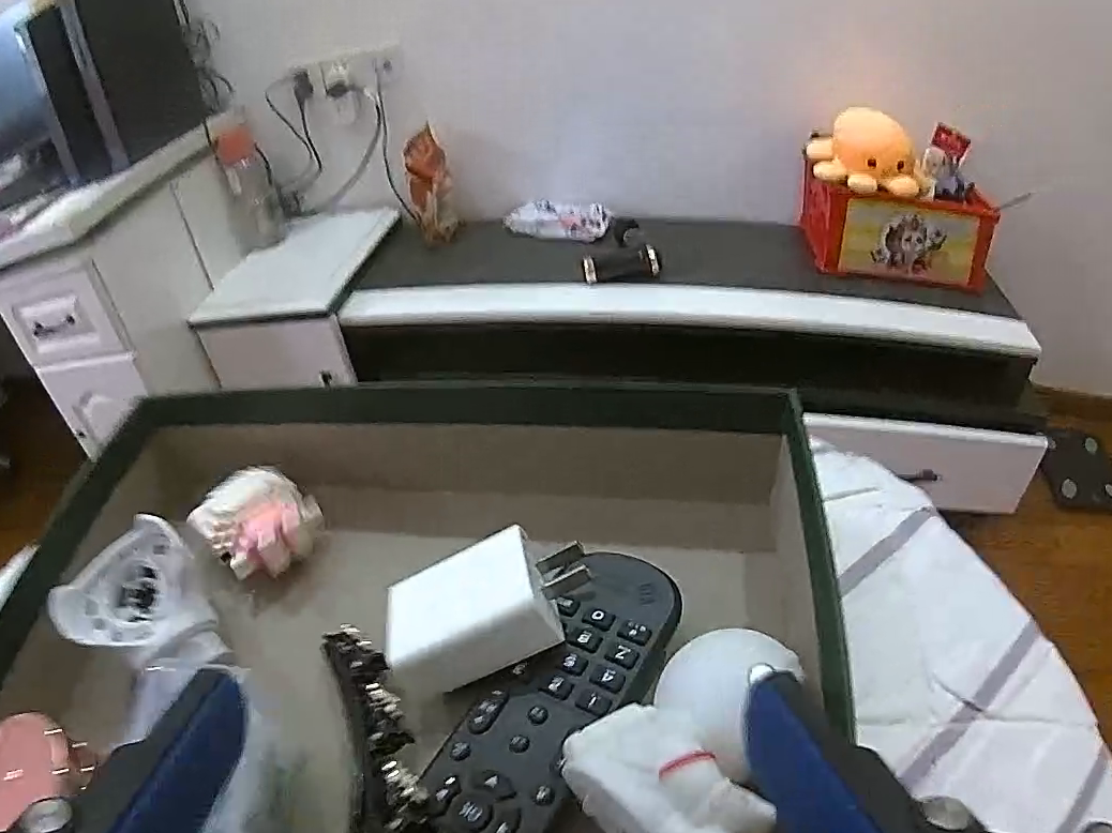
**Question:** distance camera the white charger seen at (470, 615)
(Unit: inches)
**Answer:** The white charger seen at (470, 615) lies at roughly 8 inches from the camera.

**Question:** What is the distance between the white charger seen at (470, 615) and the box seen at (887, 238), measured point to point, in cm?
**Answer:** The estimated distance from the box seen at (887, 238) to the white charger seen at (470, 615) is 106 centimetres.

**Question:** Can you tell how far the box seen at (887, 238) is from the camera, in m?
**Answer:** Seen from the camera, the box seen at (887, 238) lies at a depth of 0.88 metres.

